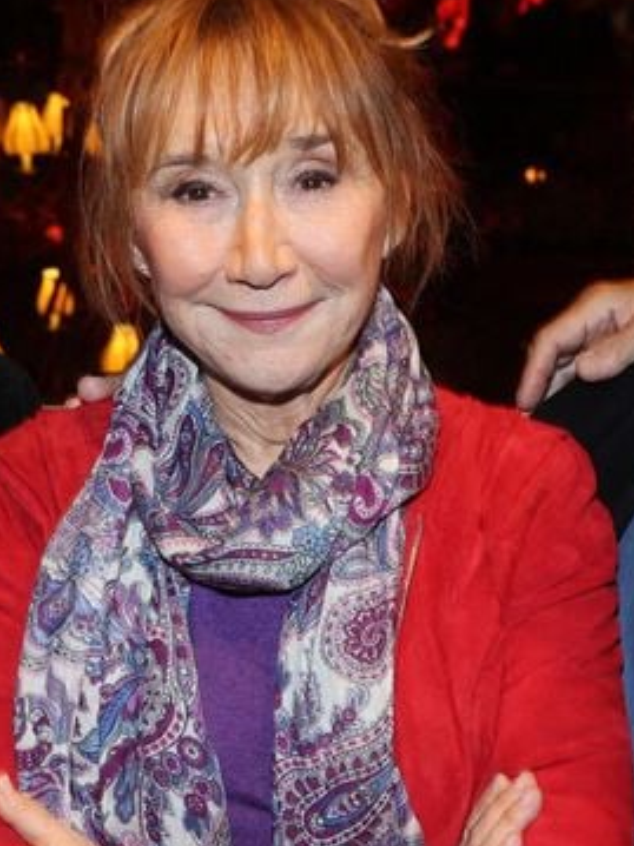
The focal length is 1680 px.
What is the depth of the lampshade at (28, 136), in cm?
791.0
